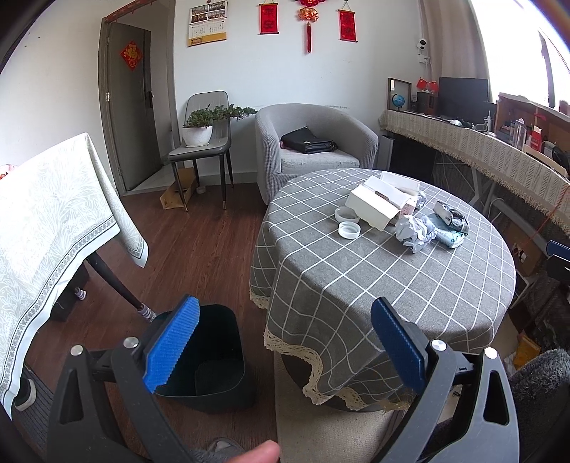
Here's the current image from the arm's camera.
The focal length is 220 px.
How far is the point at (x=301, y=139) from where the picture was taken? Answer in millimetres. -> That's 1364 millimetres.
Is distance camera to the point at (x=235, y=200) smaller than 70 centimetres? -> No
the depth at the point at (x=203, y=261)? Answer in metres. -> Estimated at 1.028 metres.
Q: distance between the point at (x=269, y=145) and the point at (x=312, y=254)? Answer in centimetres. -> About 91.9 centimetres, straight-line.
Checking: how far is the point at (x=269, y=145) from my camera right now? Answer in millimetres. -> I'd say 1041 millimetres.
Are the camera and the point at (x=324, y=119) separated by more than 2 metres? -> No
